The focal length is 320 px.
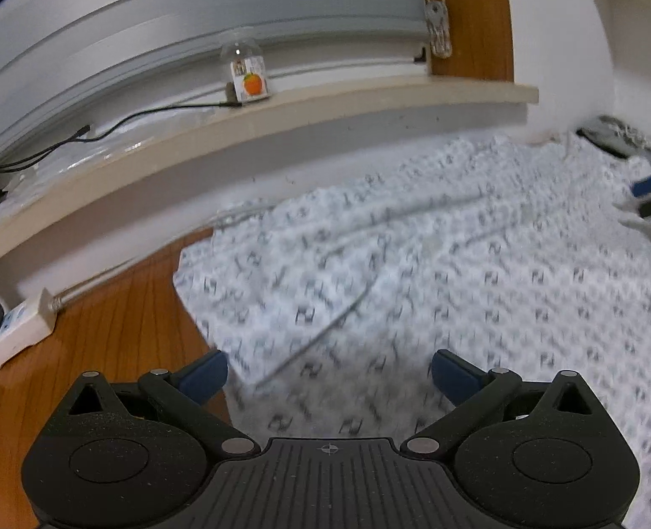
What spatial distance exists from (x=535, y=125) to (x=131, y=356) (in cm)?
65.4

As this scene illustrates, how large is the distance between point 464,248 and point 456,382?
0.412ft

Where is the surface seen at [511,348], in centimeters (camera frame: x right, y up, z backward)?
(9.9, -4.4, -14.4)

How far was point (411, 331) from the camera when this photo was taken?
0.534ft

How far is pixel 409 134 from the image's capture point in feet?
1.19

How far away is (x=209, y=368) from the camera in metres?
0.12

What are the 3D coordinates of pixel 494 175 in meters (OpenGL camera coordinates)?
(0.181, 0.097, -0.298)

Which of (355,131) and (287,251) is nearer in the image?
(287,251)

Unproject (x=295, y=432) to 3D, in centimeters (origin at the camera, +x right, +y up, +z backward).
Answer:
(-1.4, -7.5, -12.9)

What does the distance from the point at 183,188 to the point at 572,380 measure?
33.2cm

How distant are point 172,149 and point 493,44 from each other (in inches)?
16.84

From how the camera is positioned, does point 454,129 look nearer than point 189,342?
No

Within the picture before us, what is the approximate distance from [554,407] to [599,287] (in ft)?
0.55

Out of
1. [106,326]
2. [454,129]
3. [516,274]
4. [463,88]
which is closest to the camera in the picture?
[516,274]

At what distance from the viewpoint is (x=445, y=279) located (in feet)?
0.62

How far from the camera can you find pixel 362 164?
1.183 ft

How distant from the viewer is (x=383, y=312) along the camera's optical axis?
176mm

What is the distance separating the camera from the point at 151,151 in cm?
22.5

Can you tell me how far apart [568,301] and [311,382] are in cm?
16.8

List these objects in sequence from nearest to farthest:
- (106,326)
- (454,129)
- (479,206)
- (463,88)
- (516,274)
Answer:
(516,274), (106,326), (479,206), (463,88), (454,129)

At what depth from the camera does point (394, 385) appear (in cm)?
14.0

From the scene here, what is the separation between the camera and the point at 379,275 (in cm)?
20.0

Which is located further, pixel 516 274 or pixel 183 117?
pixel 183 117
